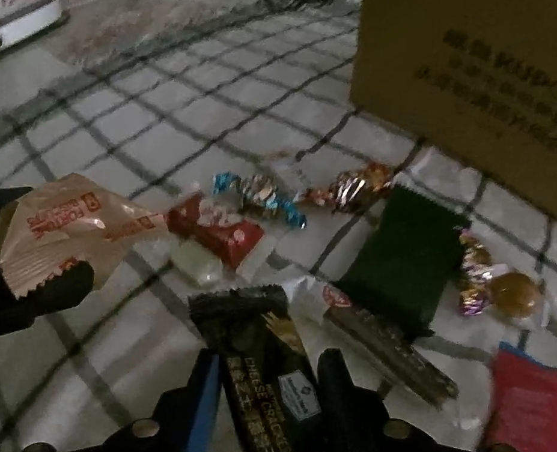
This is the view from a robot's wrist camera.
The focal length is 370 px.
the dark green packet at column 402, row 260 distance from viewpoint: 17.3 cm
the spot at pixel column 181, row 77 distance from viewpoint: 33.1 cm
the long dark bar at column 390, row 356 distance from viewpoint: 13.8 cm
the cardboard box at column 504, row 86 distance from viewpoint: 18.9 cm
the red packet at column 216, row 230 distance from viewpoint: 17.3 cm
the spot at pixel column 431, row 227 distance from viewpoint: 18.8 cm
